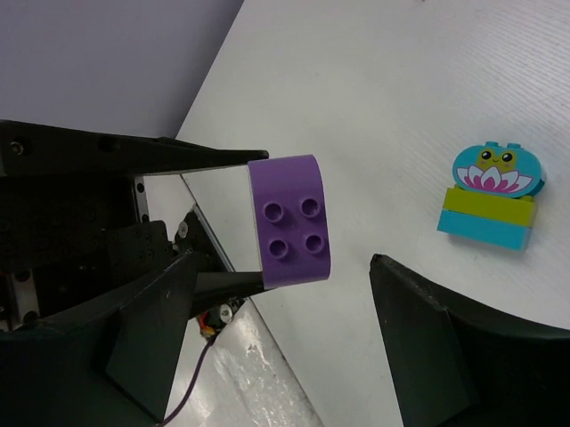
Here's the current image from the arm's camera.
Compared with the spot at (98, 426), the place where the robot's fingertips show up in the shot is higher.
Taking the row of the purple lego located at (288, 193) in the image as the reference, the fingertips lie below it.
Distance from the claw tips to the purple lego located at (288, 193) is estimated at 3.0 centimetres.
